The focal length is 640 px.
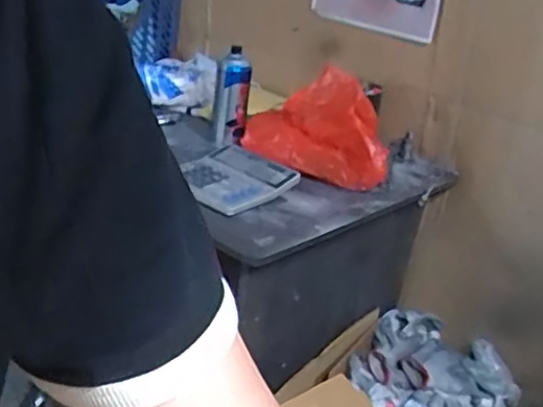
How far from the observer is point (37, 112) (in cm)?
20.7

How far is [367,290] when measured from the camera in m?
1.342

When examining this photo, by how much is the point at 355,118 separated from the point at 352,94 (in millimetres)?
47

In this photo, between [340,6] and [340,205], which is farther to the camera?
[340,6]

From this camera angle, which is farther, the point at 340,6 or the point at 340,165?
the point at 340,6

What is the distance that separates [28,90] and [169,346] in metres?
0.106

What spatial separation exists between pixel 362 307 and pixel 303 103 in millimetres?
468

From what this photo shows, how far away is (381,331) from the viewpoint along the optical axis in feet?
4.646

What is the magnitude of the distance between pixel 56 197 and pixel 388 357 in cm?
121.9

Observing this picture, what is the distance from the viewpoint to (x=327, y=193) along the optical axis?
1.156m

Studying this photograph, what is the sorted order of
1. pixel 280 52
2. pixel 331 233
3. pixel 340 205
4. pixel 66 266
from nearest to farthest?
pixel 66 266
pixel 331 233
pixel 340 205
pixel 280 52

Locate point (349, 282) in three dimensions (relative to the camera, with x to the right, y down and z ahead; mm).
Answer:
(154, 156, 1273)

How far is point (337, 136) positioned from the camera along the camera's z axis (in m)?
1.225

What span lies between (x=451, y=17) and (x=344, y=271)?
63.3 cm

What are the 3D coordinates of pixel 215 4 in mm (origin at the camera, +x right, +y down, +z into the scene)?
(-154, -549, 1771)

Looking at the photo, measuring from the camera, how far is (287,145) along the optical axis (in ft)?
4.046

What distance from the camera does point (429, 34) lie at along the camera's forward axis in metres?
1.359

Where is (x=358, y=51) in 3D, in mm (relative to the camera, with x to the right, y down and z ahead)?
(215, -374, 1579)

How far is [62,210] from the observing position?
0.707 feet

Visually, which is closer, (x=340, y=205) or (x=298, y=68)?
(x=340, y=205)

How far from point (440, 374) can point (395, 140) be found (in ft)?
1.762

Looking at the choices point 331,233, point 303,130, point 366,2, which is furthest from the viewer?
point 366,2

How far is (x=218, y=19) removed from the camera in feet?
5.764
